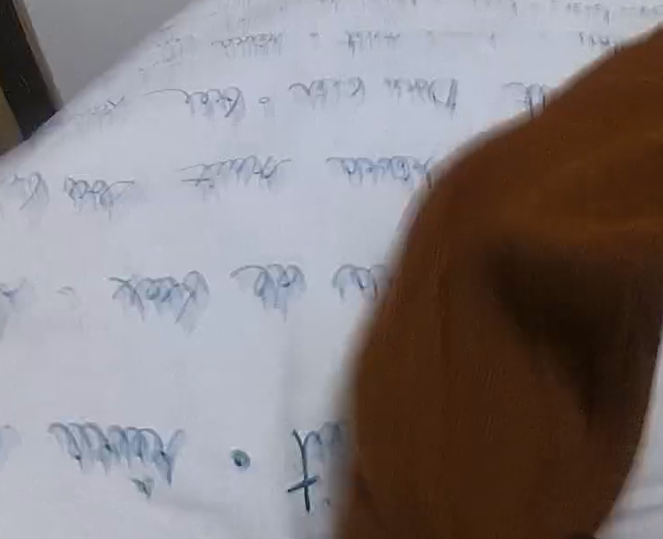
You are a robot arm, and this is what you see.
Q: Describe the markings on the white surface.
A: Rows of dark, cursive-looking writing run across it, appearing upside down or reversed.
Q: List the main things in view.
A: White fabric with script-like markings, brown object
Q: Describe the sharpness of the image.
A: Soft and somewhat blurry
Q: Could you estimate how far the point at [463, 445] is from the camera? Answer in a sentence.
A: The point at [463, 445] sits about 5.7 inches away.
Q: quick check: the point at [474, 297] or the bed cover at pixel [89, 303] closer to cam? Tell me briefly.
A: Should be the point at [474, 297].
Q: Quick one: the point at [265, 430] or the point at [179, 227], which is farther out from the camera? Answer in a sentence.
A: The point at [179, 227] is further.
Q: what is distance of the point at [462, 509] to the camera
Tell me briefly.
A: Around 5.2 inches.
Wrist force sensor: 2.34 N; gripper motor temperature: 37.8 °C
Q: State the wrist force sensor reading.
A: 2.34 N
